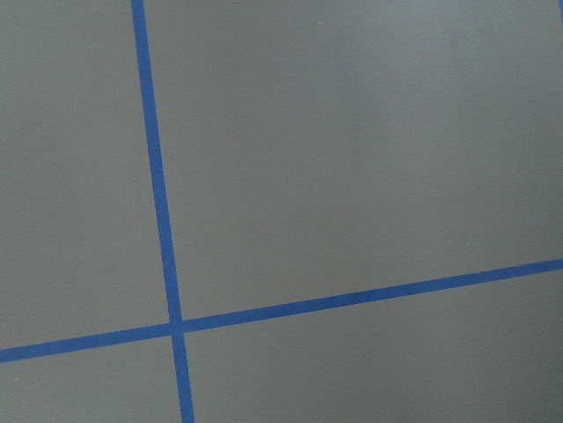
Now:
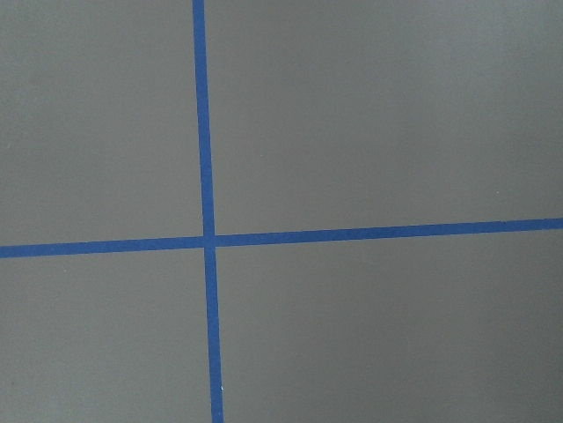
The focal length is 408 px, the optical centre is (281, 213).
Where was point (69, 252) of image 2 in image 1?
[21, 357]
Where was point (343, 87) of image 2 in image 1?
[305, 151]
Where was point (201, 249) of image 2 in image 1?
[169, 338]
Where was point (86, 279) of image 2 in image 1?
[42, 385]
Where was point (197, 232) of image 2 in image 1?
[162, 319]
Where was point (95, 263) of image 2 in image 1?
[51, 365]
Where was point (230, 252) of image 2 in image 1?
[200, 337]
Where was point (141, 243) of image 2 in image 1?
[101, 338]
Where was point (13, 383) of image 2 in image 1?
out of view
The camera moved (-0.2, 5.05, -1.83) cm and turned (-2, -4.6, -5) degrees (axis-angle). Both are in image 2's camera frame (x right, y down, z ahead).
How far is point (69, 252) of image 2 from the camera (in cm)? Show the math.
Same point in image 1: (21, 357)
Lens distortion: small
Without the rotation = (21, 357) rotated by (2, 4.6, 5) degrees = (57, 315)
Disparity in y = 315 − 252 = 63 px
Pixels from centre = 315 − 213 = 102 px
Depth = (focal length × move down − pixels from centre × move ahead) / disparity = (408 × 5.05 − 102 × (-1.83)) / 63 = (2060.4 − (-186.66)) / 63 = 2247.06 / 63 = 35.7 cm
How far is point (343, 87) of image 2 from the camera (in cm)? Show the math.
Same point in image 1: (305, 151)
Lens distortion: small
Without the rotation = (305, 151) rotated by (2, 4.6, 5) degrees = (344, 140)
Disparity in y = 140 − 87 = 53 px
Pixels from centre = 140 − 213 = -73 px
Depth = (focal length × move down − pixels from centre × move ahead) / disparity = (408 × 5.05 − (-73) × (-1.83)) / 53 = (2060.4 − 133.59) / 53 = 1926.81 / 53 = 36.4 cm
